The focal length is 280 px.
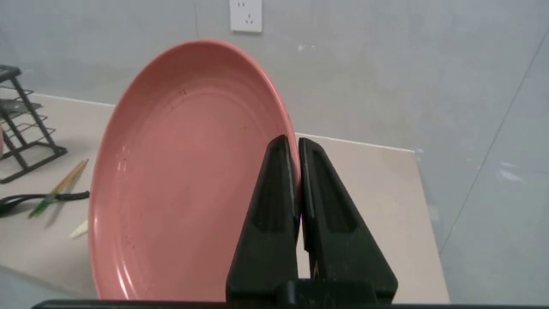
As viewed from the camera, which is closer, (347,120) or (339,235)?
(339,235)

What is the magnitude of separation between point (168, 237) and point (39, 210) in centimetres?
49.5

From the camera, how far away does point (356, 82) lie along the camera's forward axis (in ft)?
2.301

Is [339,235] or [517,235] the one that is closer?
[339,235]

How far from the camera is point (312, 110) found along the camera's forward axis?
0.777m

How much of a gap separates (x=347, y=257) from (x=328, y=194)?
2.5 cm

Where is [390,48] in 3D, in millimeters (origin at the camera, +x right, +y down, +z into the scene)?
(270, -237, 638)

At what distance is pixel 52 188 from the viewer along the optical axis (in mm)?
598

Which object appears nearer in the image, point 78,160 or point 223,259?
point 223,259

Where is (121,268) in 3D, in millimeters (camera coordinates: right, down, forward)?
(-97, 75, 181)

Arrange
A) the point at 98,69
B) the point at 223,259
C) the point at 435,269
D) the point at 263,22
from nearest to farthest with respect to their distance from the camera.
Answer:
the point at 223,259, the point at 435,269, the point at 263,22, the point at 98,69

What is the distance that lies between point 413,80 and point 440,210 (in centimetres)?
40.5

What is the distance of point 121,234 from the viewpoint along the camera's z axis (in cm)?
19.1

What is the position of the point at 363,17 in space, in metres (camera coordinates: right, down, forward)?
(0.203, -0.300, 0.623)

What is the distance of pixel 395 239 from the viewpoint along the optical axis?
50.4 centimetres

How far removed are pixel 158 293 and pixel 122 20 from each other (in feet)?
2.873

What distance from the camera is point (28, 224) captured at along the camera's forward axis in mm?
506

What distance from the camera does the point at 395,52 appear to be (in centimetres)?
64.0

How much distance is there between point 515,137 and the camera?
65.6cm

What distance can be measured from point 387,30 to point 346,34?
8.9cm

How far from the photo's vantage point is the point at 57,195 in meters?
0.550

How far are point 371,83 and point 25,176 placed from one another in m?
0.838

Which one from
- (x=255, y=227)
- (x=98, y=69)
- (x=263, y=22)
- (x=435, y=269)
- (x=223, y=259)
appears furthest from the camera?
(x=98, y=69)
